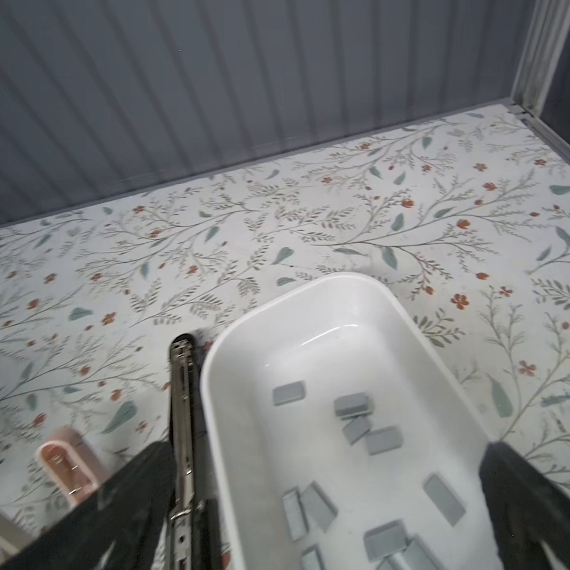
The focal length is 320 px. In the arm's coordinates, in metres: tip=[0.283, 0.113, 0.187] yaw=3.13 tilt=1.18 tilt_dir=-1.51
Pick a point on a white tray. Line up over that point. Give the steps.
White tray: pixel (334, 335)
Going straight down, the gripper lands at: (365, 523)
Gap right in the picture ≈ -0.019 m
Gap up in the picture ≈ 0.142 m
Picture right, in the arm's axes = (cos(yaw), sin(yaw)) = (cos(3.13), sin(3.13)) = (-1.000, 0.012)
Picture up, in the arm's axes = (-sin(yaw), cos(yaw)) = (-0.012, -1.000)
Move = gap right × picture right + gap up × picture up = -0.019 × (-1.000, 0.012) + 0.142 × (-0.012, -1.000) = (0.017, -0.142) m
Target = tip + move = (0.283, 0.113) + (0.017, -0.142) = (0.300, -0.029) m
Distance to move = √(0.017² + (-0.142)²) = 0.143 m
Already lined up (within 0.02 m)? 0.143 ≥ 0.02, so no
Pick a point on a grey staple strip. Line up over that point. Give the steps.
Grey staple strip: pixel (435, 488)
Going straight down, the gripper lands at: (365, 523)
Gap right in the picture ≈ 0.052 m
Gap up in the picture ≈ 0.019 m
Picture right, in the arm's axes = (cos(yaw), sin(yaw)) = (cos(3.13), sin(3.13)) = (-1.000, 0.012)
Picture up, in the arm's axes = (-sin(yaw), cos(yaw)) = (-0.012, -1.000)
Move = gap right × picture right + gap up × picture up = 0.052 × (-1.000, 0.012) + 0.019 × (-0.012, -1.000) = (-0.052, -0.018) m
Target = tip + move = (0.283, 0.113) + (-0.052, -0.018) = (0.231, 0.095) m
Distance to move = √((-0.052)² + (-0.018)²) = 0.055 m
Already lined up (within 0.02 m)? 0.055 ≥ 0.02, so no
